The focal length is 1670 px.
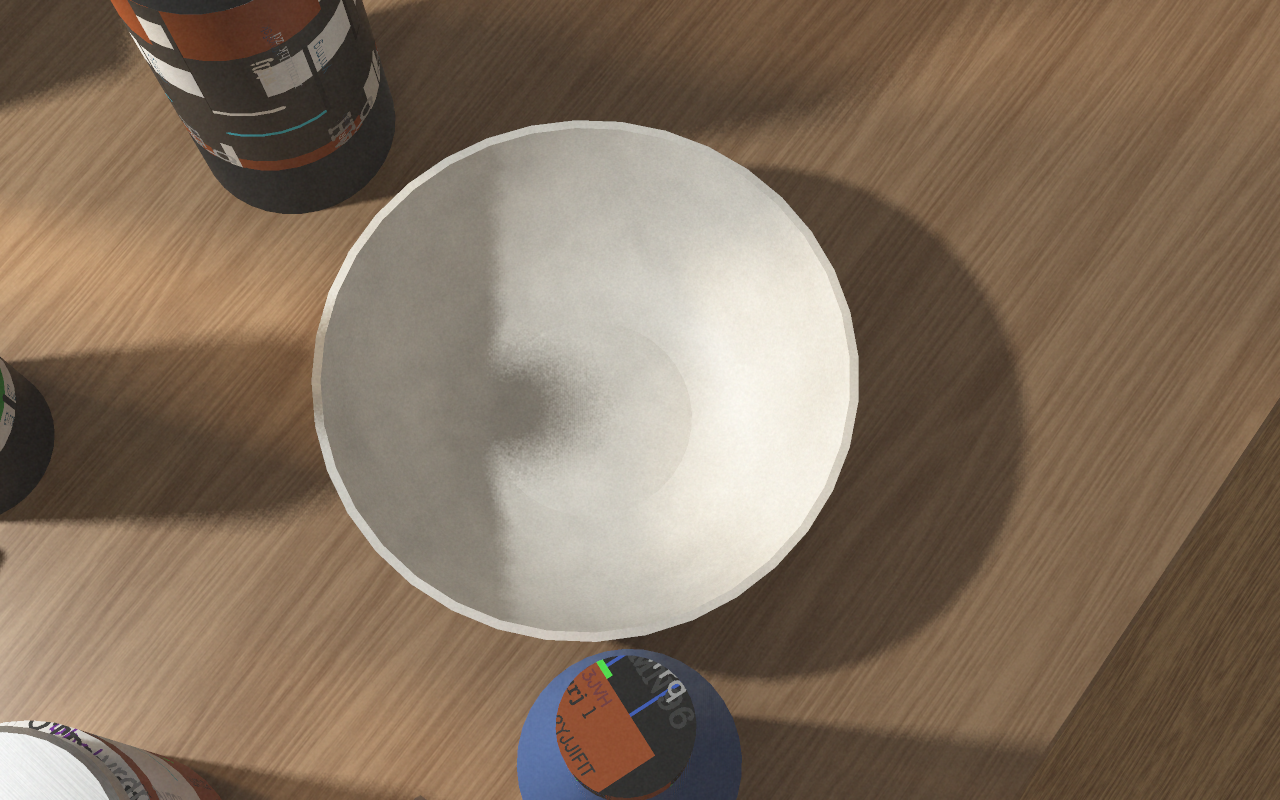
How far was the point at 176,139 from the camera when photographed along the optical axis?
648 millimetres

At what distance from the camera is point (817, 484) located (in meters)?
0.554

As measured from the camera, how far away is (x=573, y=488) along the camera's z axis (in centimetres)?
60.4

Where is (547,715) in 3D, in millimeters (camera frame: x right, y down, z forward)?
(-24, 81, 429)

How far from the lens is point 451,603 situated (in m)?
0.534

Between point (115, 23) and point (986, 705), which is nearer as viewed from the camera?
point (986, 705)

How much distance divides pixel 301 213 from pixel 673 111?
149mm

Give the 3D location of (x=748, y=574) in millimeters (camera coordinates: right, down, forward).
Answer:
(35, 56, 539)

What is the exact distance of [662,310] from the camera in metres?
0.621

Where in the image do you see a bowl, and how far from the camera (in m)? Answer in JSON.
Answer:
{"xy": [585, 381], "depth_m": 0.615}

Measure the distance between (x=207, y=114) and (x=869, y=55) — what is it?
25.8cm

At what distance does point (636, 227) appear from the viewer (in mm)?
612

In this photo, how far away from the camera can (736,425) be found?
605mm

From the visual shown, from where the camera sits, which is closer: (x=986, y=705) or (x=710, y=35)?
(x=986, y=705)

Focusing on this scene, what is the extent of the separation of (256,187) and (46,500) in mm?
137

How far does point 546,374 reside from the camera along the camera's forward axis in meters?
0.616

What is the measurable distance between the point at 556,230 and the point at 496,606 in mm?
146

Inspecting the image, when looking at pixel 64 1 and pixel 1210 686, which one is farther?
pixel 1210 686
